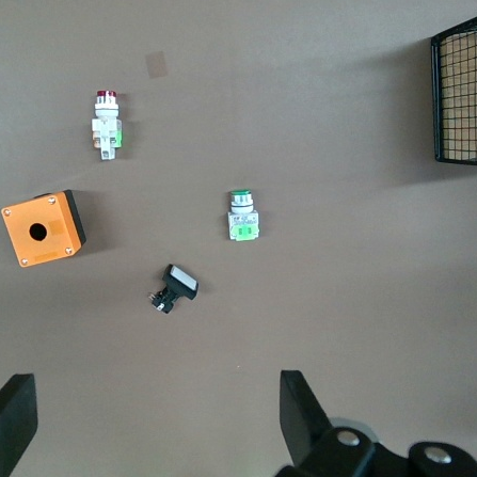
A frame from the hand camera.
Is the gripper's left side, from the camera's view, the side facing the green-capped switch near (x=240, y=217)?
=> no
Suppose I rotate this shot 90° counterclockwise to make it portrait. Will the green-capped switch near (x=240, y=217) sit lower or higher in the frame than the red button near (x=107, y=125)?
=> higher
Is the statement 'the red button near (x=107, y=125) is to the right of the gripper, as the camera sees it' false or true?
=> false
